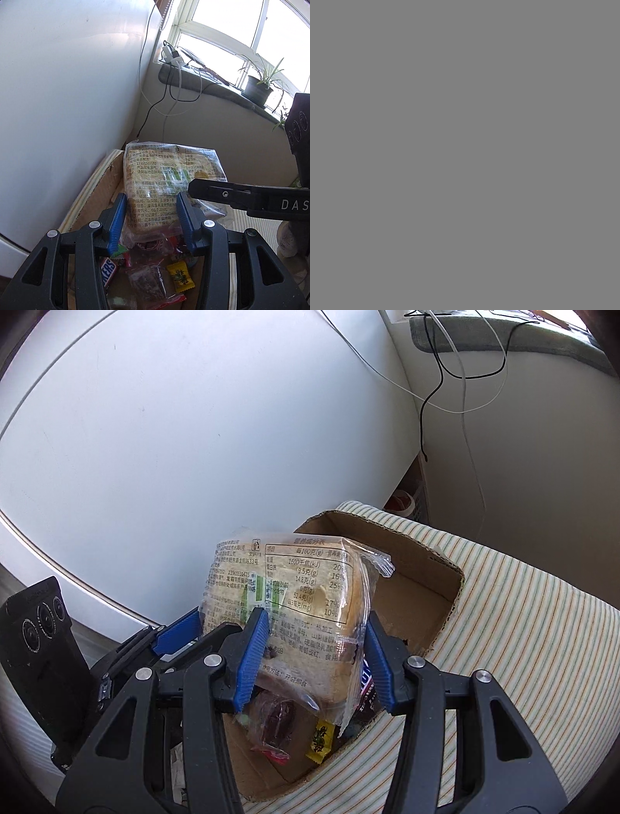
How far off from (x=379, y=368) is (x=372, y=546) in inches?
13.24

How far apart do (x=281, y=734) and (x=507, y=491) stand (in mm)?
592

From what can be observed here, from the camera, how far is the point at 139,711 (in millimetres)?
46

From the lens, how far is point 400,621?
0.206 meters

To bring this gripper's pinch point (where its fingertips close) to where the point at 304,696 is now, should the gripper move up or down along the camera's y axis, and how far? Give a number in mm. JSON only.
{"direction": "down", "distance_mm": 34}

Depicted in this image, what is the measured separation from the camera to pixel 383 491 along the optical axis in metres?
0.445

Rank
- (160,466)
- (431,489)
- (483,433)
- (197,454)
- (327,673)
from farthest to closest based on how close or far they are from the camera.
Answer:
(431,489) > (483,433) > (197,454) > (160,466) > (327,673)

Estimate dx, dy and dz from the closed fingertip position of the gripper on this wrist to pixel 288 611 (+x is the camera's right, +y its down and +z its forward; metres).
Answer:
(-0.012, -0.009, -0.017)

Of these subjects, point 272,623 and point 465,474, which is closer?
point 272,623

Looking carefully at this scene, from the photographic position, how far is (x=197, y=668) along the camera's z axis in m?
0.070

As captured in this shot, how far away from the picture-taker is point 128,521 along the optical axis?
0.584 feet

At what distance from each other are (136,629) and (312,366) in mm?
388

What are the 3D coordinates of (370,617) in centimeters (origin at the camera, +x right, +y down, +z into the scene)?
(2.7, 2.9, 10.6)

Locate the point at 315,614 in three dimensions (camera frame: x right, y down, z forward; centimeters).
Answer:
(0.2, 2.6, 10.4)

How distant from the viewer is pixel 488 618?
0.544 ft

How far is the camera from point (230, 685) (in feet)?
0.224

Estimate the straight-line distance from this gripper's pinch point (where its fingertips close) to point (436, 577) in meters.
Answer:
0.119

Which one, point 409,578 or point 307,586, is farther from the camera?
point 409,578

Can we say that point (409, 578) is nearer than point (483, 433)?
Yes

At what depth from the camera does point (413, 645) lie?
0.615 ft

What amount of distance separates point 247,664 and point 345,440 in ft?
1.105

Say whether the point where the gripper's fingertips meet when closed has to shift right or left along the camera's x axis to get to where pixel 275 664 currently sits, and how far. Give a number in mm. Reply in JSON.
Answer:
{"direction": "left", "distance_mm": 19}

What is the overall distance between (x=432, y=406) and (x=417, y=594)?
0.403m

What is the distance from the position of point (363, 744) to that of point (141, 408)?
0.362 meters

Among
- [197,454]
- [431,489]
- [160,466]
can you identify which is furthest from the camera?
[431,489]

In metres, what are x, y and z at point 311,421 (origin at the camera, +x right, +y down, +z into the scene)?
(0.000, -0.176, 0.279)

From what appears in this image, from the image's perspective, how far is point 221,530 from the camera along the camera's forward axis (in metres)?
0.254
